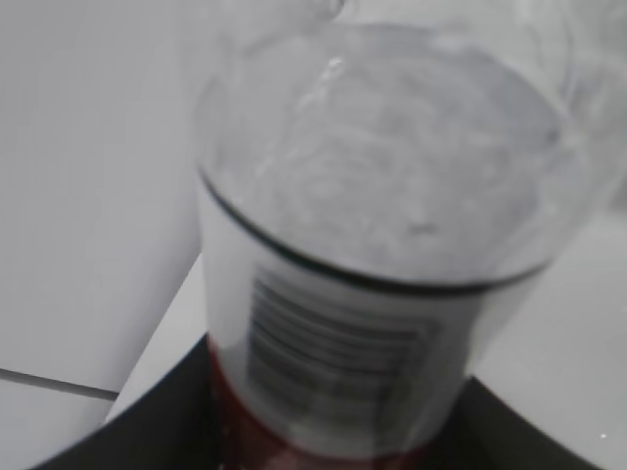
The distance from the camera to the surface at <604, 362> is 0.201 metres.
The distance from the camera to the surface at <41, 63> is 0.284 metres.
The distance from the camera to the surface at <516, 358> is 0.221 metres.
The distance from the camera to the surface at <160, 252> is 0.369 metres.
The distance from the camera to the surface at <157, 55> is 0.335 metres.
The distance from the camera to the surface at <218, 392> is 0.085 metres.
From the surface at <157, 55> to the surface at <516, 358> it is 0.291 metres.
